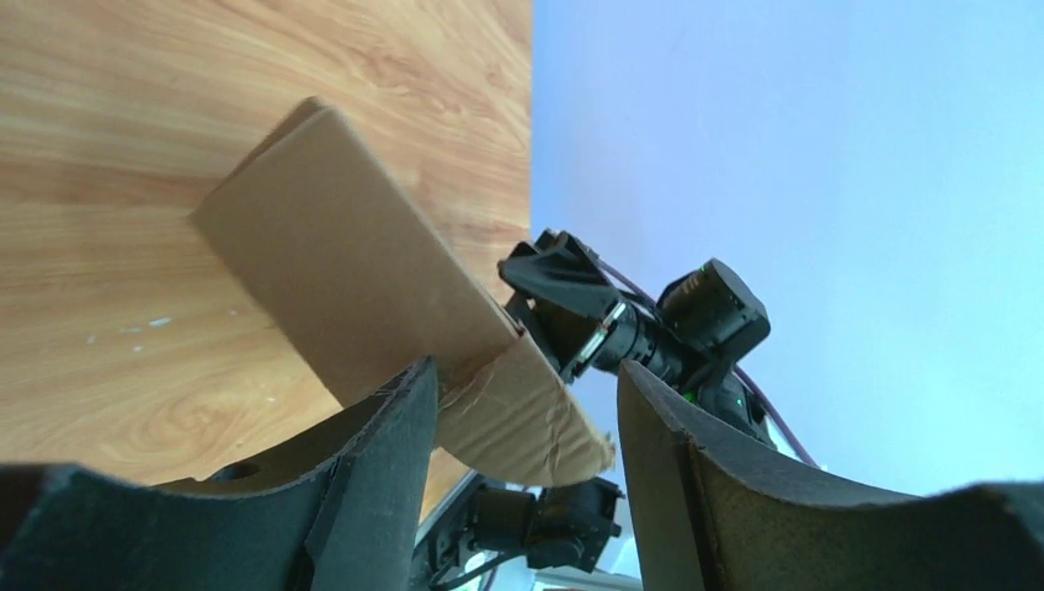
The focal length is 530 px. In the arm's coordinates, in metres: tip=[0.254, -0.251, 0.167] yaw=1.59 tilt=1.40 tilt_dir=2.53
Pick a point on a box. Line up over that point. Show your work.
Box: pixel (331, 246)
Going straight down, the gripper lands at: (524, 362)
Gap right in the image ≈ -0.022 m
Gap up in the image ≈ 0.030 m
Image right, in the arm's axes = (cos(yaw), sin(yaw)) = (cos(1.59), sin(1.59)) = (-0.019, 1.000)
Image up, in the arm's axes = (-sin(yaw), cos(yaw)) = (-1.000, -0.019)
Move = gap right · image right + gap up · image up = -0.022 · (-0.019, 1.000) + 0.030 · (-1.000, -0.019) = (-0.030, -0.023) m
New position = tip + move = (0.254, -0.251) + (-0.030, -0.023) = (0.224, -0.274) m
Distance to move = √((-0.030)² + (-0.023)²) = 0.038 m
Lined up before the move (within 0.02 m)? 0.038 ≥ 0.02, so no
